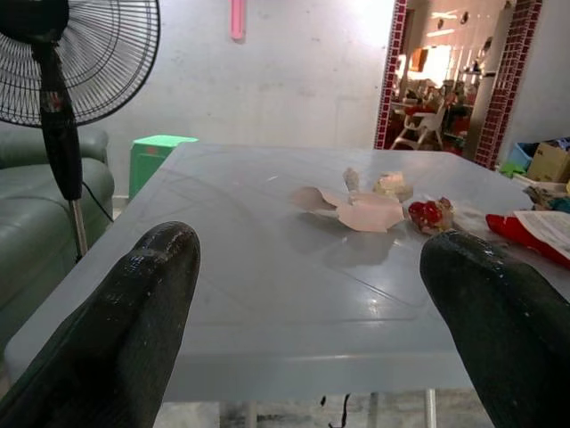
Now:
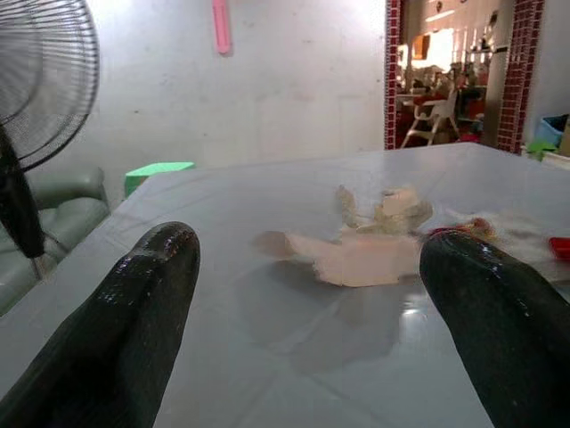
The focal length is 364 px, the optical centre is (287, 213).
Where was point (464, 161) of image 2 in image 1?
[442, 166]
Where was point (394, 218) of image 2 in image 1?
[387, 192]
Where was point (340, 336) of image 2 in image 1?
[350, 253]
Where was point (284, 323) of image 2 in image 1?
[313, 243]
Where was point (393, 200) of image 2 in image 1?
[387, 180]
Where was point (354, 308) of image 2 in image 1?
[358, 241]
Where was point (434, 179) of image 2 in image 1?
[417, 175]
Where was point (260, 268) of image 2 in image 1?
[291, 215]
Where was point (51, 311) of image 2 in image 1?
[148, 222]
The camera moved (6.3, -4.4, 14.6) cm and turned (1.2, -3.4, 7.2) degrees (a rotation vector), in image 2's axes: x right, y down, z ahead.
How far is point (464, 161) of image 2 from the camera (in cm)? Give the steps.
Match in image 1: (442, 166)
Lens distortion: small
With the camera's turn undone = (442, 166) rotated by (-1.2, 3.4, -7.2) degrees = (461, 152)
Shift in y = 152 - 161 = -9 px, too small to triangulate
Depth: about 74.0 cm
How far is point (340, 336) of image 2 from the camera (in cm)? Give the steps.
Match in image 1: (350, 253)
Lens distortion: small
With the camera's turn undone = (350, 253) rotated by (-1.2, 3.4, -7.2) degrees = (378, 252)
Shift in y = 252 - 336 = -84 px
Pixels from centre = 252 - 213 = 39 px
Depth = (focal length * move down - pixels from centre * move ahead) / shift = (364 * (-4.4) - 39 * 14.6) / (-84) = (-1601.6 - 569.4) / (-84) = -2171 / (-84) = 25.8 cm
